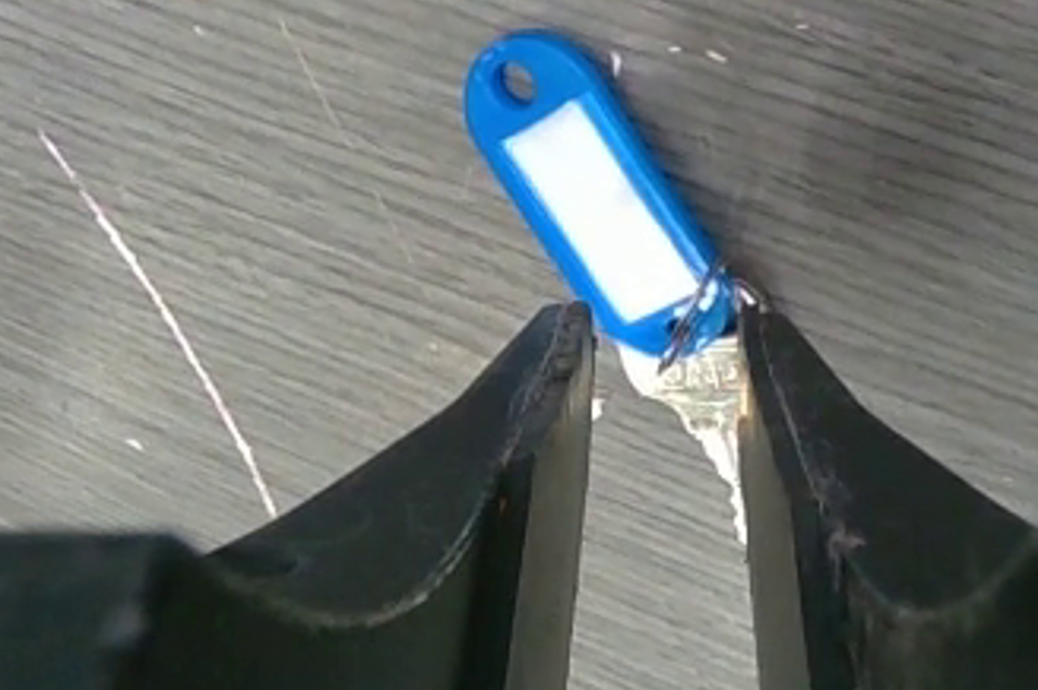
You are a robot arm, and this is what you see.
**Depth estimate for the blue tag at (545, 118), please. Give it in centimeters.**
Roughly 15.9 centimeters.

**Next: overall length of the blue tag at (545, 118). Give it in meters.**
Roughly 0.048 meters.

